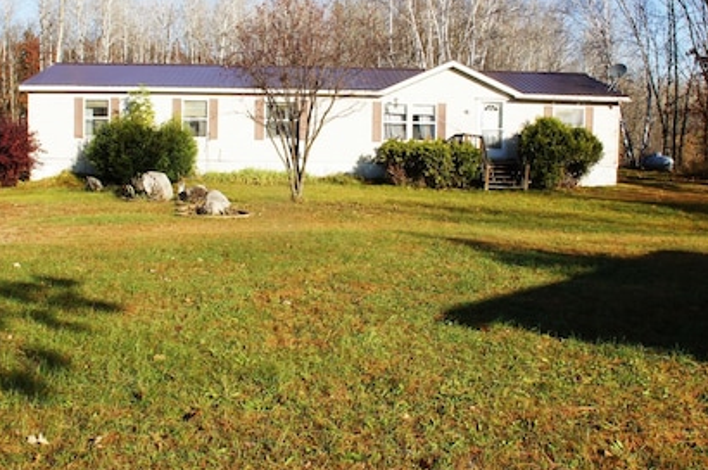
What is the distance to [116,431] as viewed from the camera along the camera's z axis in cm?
374

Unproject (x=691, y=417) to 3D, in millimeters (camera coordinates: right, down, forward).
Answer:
(1796, 964, 4099)

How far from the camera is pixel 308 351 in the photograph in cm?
511

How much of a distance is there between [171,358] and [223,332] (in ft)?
2.26

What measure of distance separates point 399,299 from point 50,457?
3.80 meters

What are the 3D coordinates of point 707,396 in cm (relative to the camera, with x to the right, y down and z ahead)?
(202, 92, 441)

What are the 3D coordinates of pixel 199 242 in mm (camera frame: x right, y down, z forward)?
(-2092, 99, 10159)

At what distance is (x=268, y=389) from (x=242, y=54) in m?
14.5

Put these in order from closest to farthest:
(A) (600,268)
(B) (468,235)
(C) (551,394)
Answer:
(C) (551,394)
(A) (600,268)
(B) (468,235)

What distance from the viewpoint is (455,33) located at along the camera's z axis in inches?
1572

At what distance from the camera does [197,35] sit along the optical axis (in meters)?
48.7

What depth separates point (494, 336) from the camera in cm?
558

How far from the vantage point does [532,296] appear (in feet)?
23.2

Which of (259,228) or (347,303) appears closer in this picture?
(347,303)

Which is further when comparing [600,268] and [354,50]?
[354,50]

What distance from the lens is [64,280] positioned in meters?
7.20

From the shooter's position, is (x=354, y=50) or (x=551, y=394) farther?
(x=354, y=50)

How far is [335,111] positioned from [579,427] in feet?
66.1

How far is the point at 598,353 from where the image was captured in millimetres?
5224

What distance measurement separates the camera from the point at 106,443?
11.8 ft

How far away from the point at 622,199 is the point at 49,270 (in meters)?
16.0

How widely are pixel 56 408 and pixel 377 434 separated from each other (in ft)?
5.54

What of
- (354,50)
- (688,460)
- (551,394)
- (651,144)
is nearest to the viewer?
(688,460)
